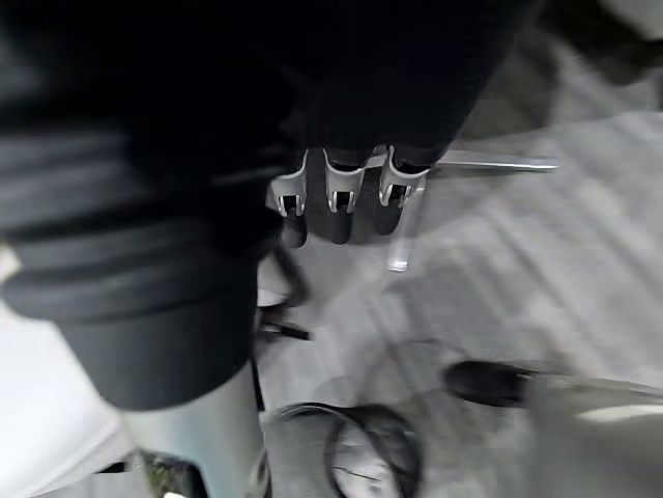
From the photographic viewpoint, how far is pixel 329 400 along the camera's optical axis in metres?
0.66

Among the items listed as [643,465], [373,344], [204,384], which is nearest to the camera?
[204,384]

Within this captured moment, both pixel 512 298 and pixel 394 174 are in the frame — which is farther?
pixel 512 298

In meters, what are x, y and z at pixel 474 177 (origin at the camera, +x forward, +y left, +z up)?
(0.635, -0.312, 0.171)

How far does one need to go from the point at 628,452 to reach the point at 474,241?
435mm

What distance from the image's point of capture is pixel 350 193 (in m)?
0.15

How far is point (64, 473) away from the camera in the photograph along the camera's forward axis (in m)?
0.47

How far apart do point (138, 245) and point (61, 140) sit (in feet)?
0.06

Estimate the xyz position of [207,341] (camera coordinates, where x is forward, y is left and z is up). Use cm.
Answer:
(5.9, 2.1, -1.5)

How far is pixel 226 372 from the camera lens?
0.210 feet

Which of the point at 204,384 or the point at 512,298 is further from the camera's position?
the point at 512,298

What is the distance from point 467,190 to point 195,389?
68.1 cm

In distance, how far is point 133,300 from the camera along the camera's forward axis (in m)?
0.05

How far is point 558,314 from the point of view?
515mm

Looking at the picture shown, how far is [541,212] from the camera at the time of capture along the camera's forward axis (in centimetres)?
56.6

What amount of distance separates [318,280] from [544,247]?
455 millimetres

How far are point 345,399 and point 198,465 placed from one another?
2.071 ft

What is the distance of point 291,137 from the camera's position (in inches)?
2.37

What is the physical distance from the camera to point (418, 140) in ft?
0.27

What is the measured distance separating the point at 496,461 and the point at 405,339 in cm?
23.4

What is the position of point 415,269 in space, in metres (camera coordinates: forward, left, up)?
(0.646, -0.195, -0.014)

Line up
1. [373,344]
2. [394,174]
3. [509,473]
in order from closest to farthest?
[394,174], [509,473], [373,344]

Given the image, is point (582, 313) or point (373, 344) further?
point (373, 344)
